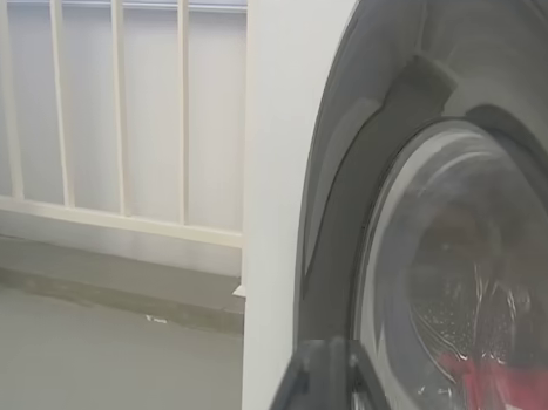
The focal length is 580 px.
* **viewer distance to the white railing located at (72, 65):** 163.9 cm
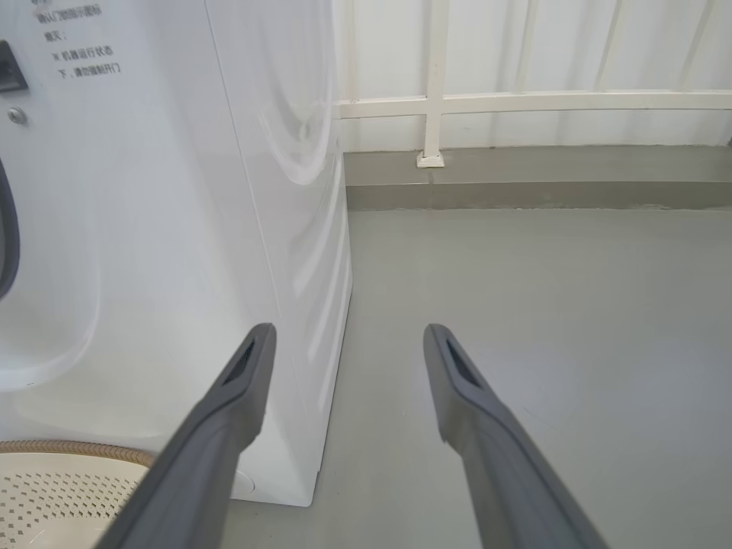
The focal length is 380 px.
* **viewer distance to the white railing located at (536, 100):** 104.4 cm
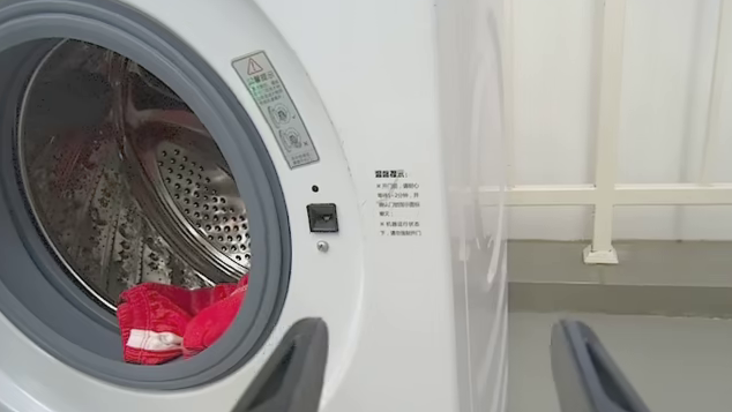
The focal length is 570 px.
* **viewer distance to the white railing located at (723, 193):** 119.4 cm
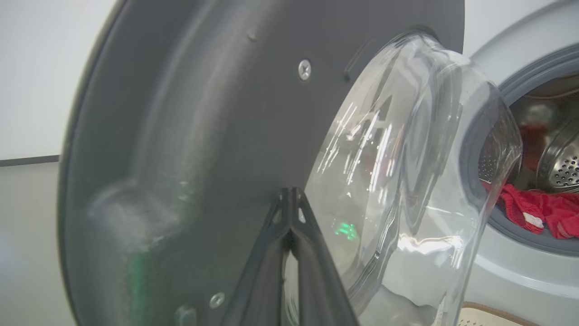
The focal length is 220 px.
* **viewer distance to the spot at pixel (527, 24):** 28.2 cm
